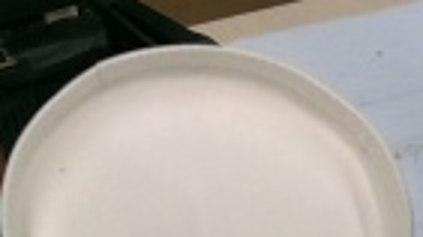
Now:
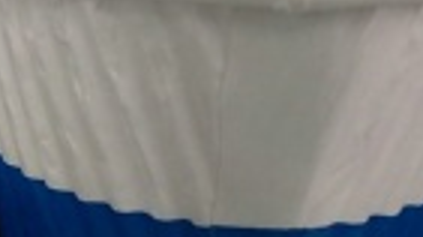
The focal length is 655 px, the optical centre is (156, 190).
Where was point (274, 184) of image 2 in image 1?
out of view
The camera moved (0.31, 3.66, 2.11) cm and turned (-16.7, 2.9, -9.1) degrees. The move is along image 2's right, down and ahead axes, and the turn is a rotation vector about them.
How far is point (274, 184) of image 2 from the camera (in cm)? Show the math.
Match in image 1: out of view, so can't triangulate
Depth ~ 5.8 cm
